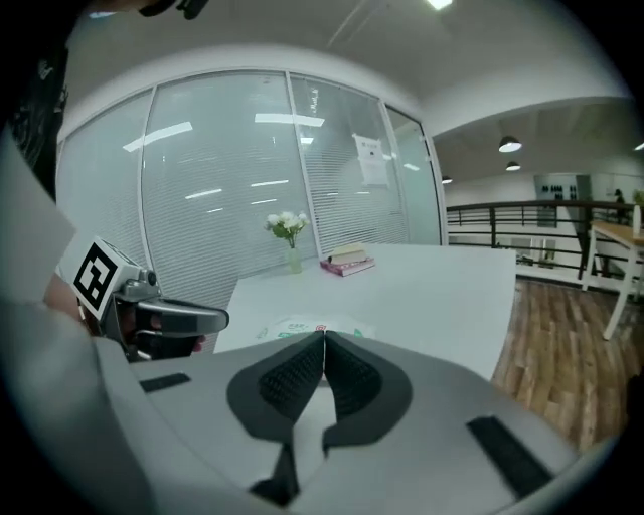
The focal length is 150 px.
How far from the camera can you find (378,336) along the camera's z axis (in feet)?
0.786

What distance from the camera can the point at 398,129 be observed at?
1.523 metres

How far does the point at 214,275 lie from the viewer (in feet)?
2.698

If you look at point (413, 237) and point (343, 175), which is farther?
point (413, 237)

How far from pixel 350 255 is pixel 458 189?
3638 millimetres

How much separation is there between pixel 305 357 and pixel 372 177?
1.528m

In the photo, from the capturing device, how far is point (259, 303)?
0.476 metres

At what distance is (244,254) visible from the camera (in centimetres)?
89.6

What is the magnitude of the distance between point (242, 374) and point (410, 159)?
7.783 ft

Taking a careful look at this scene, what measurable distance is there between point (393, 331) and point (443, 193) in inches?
104.96

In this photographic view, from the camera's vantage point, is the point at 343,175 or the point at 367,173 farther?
the point at 367,173

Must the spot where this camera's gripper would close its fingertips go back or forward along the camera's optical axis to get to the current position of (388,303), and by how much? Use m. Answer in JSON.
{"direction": "forward", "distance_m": 0.228}

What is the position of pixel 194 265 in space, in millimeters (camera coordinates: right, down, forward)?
(-795, 41, 762)

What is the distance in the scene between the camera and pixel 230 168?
2.609ft

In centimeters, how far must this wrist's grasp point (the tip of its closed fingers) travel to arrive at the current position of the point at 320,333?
0.5

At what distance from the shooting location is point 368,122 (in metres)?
1.236

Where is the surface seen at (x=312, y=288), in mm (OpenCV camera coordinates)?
(-43, 105, 525)

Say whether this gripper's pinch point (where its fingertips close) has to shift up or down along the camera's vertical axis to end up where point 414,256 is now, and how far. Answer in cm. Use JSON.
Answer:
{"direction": "up", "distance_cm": 5.9}

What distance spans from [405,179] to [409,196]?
0.211 m

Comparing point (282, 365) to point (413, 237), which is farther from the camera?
point (413, 237)

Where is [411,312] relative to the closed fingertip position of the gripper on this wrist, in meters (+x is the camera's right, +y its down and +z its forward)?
(0.185, 0.059, 0.174)

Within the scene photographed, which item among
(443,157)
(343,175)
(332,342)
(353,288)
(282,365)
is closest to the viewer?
(282,365)

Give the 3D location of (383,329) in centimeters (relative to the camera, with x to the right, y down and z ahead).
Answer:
(10.8, 13.1, 25.4)

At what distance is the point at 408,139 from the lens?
161.5cm

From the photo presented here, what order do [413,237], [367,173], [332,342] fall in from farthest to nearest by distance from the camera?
[413,237]
[367,173]
[332,342]

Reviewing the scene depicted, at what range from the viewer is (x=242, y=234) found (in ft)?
2.888

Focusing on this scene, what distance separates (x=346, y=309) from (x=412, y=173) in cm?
207.4
